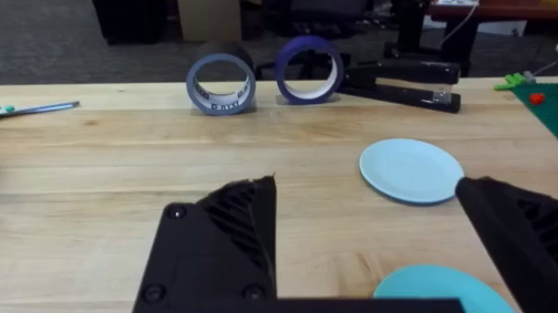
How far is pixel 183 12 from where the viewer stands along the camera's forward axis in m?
3.00

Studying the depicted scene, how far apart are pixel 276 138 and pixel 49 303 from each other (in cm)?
30.7

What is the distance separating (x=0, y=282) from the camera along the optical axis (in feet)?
1.15

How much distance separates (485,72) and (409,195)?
8.009 feet

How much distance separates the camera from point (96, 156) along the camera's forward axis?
0.50 metres

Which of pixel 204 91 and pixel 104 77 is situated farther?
pixel 104 77

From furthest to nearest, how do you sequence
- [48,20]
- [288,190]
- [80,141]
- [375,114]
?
1. [48,20]
2. [375,114]
3. [80,141]
4. [288,190]

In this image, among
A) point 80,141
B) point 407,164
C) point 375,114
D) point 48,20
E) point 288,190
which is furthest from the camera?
point 48,20

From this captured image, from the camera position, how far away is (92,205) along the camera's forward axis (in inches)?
16.92

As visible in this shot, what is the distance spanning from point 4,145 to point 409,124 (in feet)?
1.76

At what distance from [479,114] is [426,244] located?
28.0 centimetres

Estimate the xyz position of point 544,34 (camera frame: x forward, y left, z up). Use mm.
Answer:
(3029, -1983, 911)

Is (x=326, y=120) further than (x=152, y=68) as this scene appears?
No

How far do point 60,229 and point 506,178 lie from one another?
1.577 feet

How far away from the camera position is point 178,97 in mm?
622

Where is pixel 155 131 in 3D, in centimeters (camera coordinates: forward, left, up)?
(54.6, 16.7, 3.5)

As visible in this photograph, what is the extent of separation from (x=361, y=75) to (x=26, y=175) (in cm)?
46.8

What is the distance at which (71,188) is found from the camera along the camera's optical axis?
45.2 cm

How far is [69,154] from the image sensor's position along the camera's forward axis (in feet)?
1.65

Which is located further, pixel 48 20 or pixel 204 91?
pixel 48 20

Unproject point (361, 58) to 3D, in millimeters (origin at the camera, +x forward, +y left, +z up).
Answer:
(2783, -569, 679)

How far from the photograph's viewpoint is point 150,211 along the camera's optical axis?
16.52 inches

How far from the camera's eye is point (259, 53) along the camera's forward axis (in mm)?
2856
